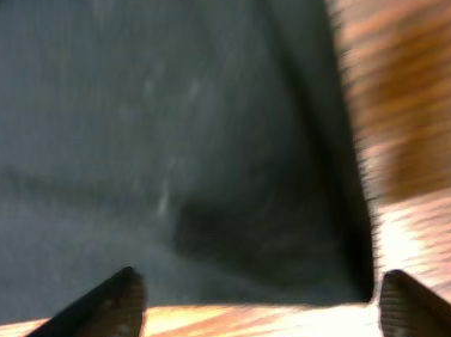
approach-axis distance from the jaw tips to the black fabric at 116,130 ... 47 mm
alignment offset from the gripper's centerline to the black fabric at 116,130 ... 48 mm to the left / 23 mm up
